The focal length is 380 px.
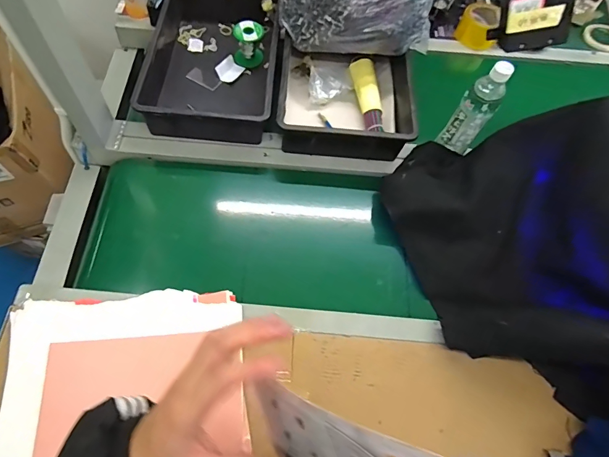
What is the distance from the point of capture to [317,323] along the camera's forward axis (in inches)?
25.73

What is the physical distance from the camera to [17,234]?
1.07 meters

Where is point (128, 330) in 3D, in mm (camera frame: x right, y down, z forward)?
(-298, 172, 608)

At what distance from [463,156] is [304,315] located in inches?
17.83

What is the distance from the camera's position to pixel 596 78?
3.362 feet

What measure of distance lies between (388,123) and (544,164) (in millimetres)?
296

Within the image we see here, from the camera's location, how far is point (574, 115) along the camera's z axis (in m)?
0.69

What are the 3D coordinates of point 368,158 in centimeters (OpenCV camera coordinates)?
(12.6, -14.1, 81.1)

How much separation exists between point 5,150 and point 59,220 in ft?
0.89

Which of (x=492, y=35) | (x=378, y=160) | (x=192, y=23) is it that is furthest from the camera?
(x=192, y=23)

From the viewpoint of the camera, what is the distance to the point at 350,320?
0.67 metres

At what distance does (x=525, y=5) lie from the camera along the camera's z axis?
44.7 cm

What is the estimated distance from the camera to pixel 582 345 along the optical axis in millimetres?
589

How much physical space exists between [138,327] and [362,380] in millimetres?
382

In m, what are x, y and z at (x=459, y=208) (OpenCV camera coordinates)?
(0.262, -0.032, 0.694)

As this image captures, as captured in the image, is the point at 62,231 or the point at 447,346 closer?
the point at 447,346

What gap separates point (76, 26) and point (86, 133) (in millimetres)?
634

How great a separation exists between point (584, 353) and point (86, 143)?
36.99 inches

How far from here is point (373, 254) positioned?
29.19 inches

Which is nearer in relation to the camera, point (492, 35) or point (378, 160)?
point (492, 35)

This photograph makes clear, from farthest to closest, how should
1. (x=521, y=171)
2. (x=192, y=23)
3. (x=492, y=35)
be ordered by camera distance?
(x=192, y=23)
(x=521, y=171)
(x=492, y=35)

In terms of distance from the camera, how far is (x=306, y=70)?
2.971 feet

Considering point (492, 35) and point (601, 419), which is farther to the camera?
point (601, 419)
